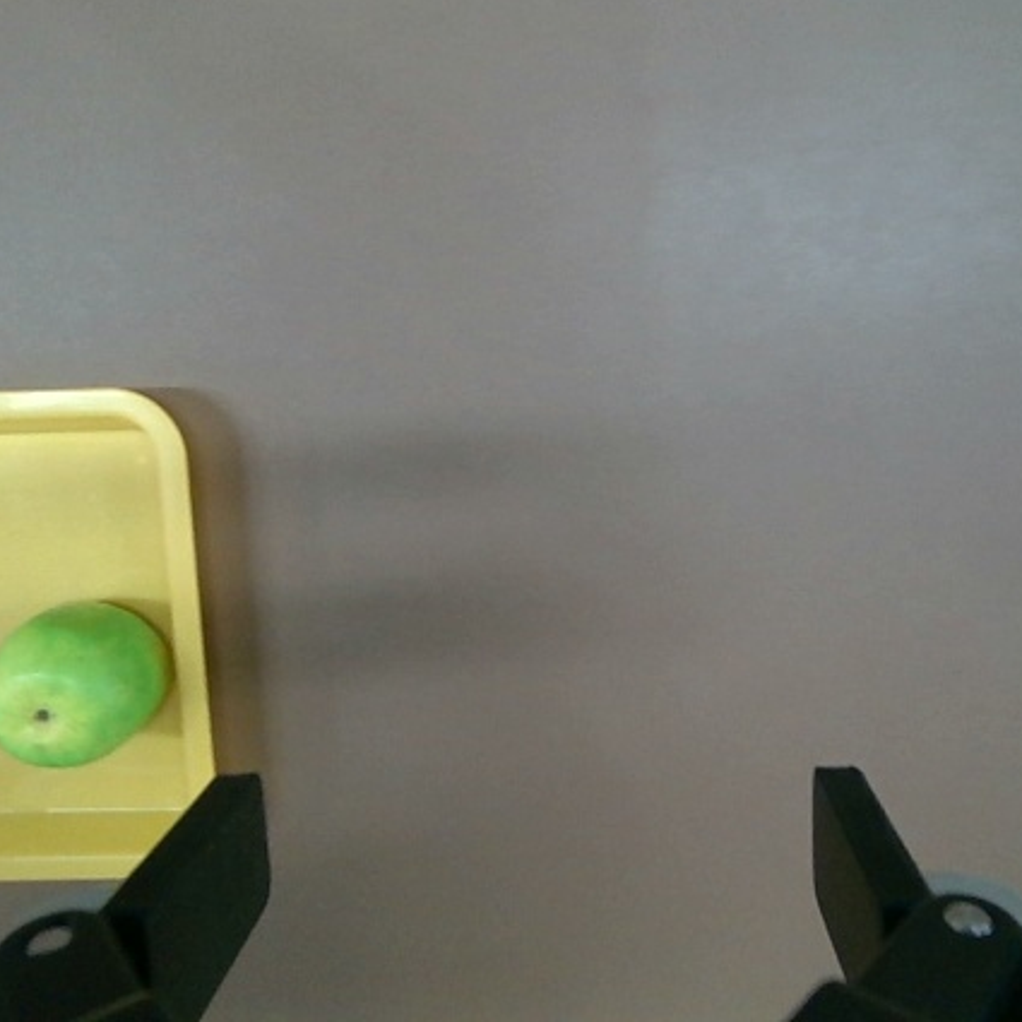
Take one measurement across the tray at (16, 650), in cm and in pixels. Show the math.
Actual size ≈ 26.4 cm
Endpoints: (11, 392), (21, 880)
Size in pixels = √((21 − 11)² + (880 − 392)²) = 488 px
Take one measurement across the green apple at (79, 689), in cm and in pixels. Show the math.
Actual size ≈ 7.3 cm
Endpoints: (26, 624), (121, 742)
Size in pixels = √((121 − 26)² + (742 − 624)²) = 151 px
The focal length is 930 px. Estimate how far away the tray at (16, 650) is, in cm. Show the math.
Distance = focal length × actual size ÷ size in pixels = 930 × 26.4 ÷ 488 = 50.3 cm
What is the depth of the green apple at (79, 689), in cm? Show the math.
Distance = focal length × actual size ÷ size in pixels = 930 × 7.3 ÷ 151 = 45.0 cm
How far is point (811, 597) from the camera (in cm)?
49.4
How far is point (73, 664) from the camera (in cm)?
43.9
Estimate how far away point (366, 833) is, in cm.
52.0
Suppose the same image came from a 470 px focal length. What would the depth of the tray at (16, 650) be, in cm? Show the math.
Distance = focal length × actual size ÷ size in pixels = 470 × 26.4 ÷ 488 = 25.4 cm
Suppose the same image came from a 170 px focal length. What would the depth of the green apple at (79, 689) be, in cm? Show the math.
Distance = focal length × actual size ÷ size in pixels = 170 × 7.3 ÷ 151 = 8.2 cm
